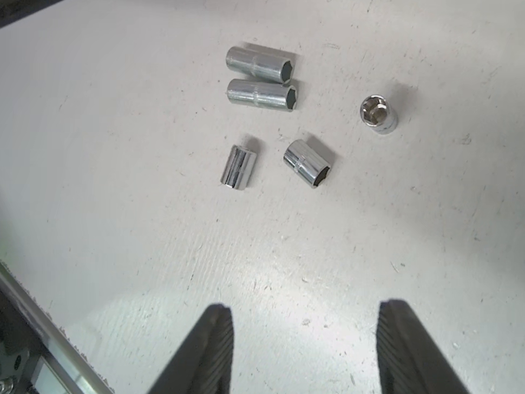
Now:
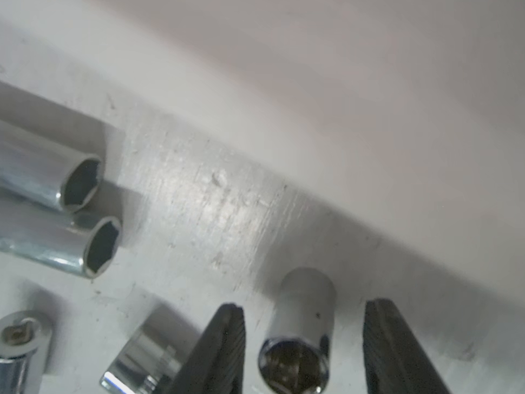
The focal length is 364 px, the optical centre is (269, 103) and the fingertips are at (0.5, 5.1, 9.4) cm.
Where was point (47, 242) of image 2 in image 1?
[270, 93]
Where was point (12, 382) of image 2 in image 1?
[245, 164]
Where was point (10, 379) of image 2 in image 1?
[244, 163]
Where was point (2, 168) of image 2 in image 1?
[257, 66]
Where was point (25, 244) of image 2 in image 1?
[262, 93]
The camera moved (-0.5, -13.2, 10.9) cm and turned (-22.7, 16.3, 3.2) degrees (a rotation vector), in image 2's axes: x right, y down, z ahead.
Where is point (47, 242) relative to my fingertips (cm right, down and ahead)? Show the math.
In image 1: (270, 93)
Lens distortion: small
Without the rotation = (270, 93) rotated by (22.7, -16.3, -3.2) degrees = (152, -63)
Disparity in y = -63 − 242 = -305 px
Pixels from centre = -63 − 103 = -166 px
Depth = (focal length × move down − pixels from centre × move ahead) / disparity = (364 × (-13.2) − (-166) × 10.9) / (-305) = (-4804.8 − (-1809.4)) / (-305) = -2995.4 / (-305) = 9.8 cm
Right of the camera ≈ -6.0 cm
Down from the camera ≈ 3.5 cm
From the fingertips = (right, down, depth) − fingertips = (-6.0, 3.5, 9.8) − (0.5, 5.1, 9.4) = (-6.5, -1.6, 0.4) cm
Is that point where the fingertips would close? no
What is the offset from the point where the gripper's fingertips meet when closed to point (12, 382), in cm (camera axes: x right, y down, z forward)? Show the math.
In image 1: (245, 164)
Lens distortion: small
Without the rotation = (245, 164) rotated by (22.7, -16.3, -3.2) degrees = (133, 20)
Disparity in y = 20 − 382 = -362 px
Pixels from centre = 20 − 103 = -83 px
Depth = (focal length × move down − pixels from centre × move ahead) / disparity = (364 × (-13.2) − (-83) × 10.9) / (-362) = (-4804.8 − (-904.7)) / (-362) = -3900.1 / (-362) = 10.8 cm
Right of the camera ≈ -7.7 cm
Down from the camera ≈ 7.7 cm
From the fingertips = (right, down, depth) − fingertips = (-7.7, 7.7, 10.8) − (0.5, 5.1, 9.4) = (-8.2, 2.6, 1.4) cm
Is that point where the fingertips would close? no
